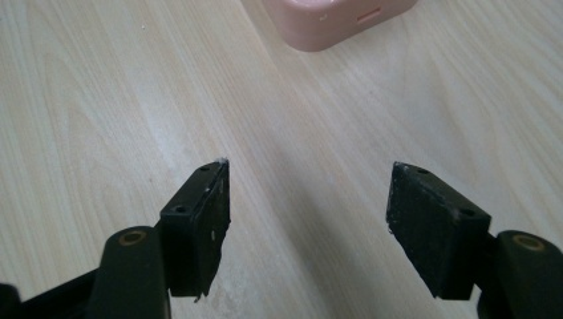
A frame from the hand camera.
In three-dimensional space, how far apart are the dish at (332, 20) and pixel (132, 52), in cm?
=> about 11.8 centimeters
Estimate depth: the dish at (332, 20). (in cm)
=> about 14.1 centimeters
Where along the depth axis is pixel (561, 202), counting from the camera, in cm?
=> about 13.5 centimeters
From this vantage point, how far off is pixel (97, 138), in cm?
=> about 16.3 centimeters
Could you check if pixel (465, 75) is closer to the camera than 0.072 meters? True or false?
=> false
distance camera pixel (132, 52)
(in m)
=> about 0.171 meters
